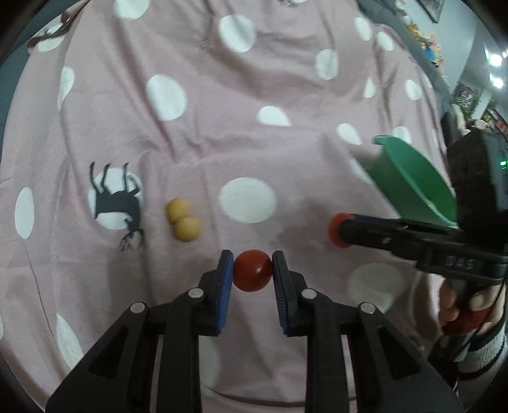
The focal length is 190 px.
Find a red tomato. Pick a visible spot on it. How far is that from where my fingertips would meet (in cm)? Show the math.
Where the fingertips would meet: pixel (253, 258), depth ≈ 13.1 cm
Red tomato: pixel (253, 271), depth ≈ 11.4 cm
Ahead = object depth - fingertip depth = 11.4 - 13.1 = -1.7 cm
Right of the fingertips ≈ 0.0 cm
Down from the fingertips ≈ 0.3 cm
Distance = √(ahead² + right² + down²) = √((-1.7)² + 0.0² + 0.3²) = 1.7 cm
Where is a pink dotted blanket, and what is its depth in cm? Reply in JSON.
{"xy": [222, 133], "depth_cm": 26.0}
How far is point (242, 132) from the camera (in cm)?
27.0
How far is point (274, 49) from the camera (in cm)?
25.1
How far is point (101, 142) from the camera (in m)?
0.165
